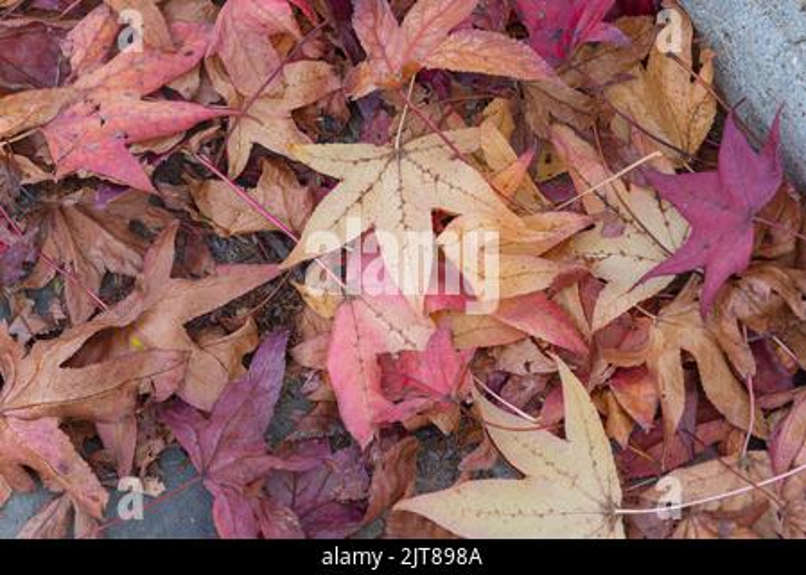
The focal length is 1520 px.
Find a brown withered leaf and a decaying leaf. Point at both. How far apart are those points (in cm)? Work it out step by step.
Brown withered leaf: at (180, 311), depth: about 76.6 cm
Decaying leaf: at (395, 200), depth: about 73.6 cm
Offset across the image: about 12.2 cm
Depth offset = 76.6 - 73.6 = 3.0 cm
Distance = sqrt(offset across the image^2 + depth offset^2) = sqrt(12.2^2 + 3.0^2) = 12.6 cm
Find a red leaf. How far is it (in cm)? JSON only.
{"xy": [236, 441], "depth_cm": 74.6}
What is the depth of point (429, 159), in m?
0.746
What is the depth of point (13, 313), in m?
0.796
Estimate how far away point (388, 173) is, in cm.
74.5
